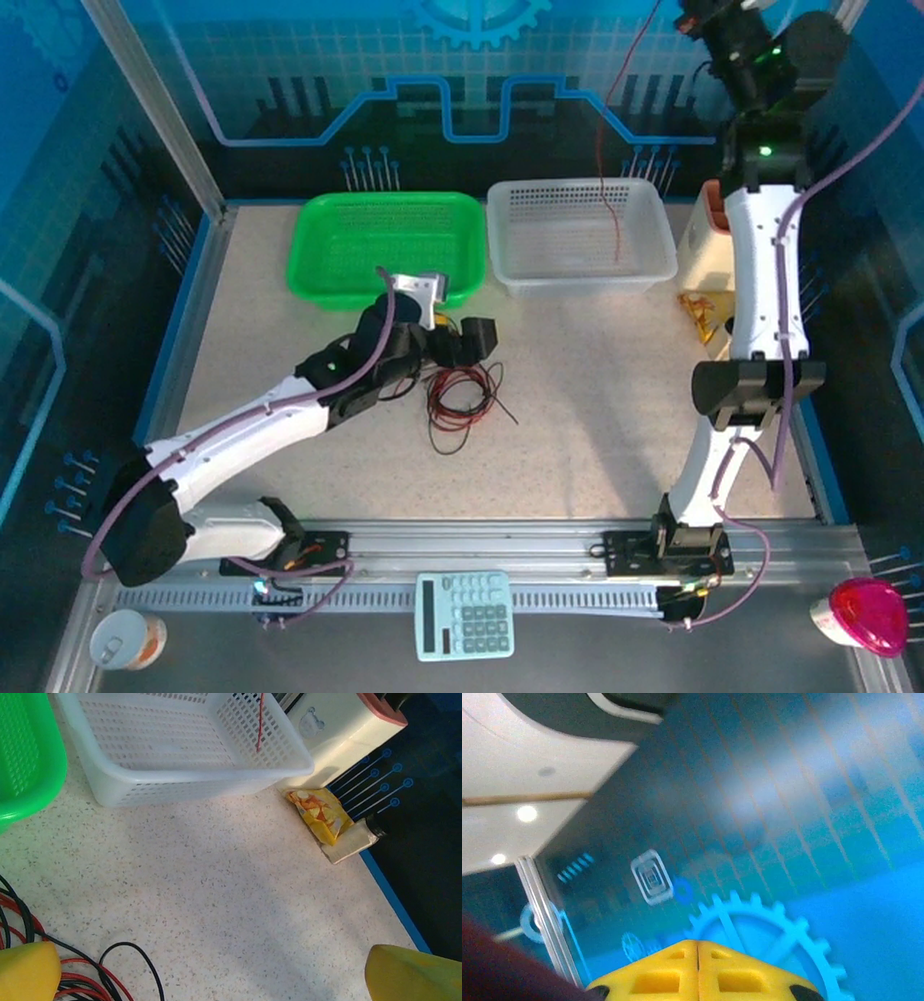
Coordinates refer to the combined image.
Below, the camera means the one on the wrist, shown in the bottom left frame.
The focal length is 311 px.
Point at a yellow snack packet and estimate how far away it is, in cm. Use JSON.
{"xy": [321, 814], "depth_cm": 53.6}
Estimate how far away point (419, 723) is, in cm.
56.6
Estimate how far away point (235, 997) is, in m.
0.34
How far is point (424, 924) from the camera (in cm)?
60.3
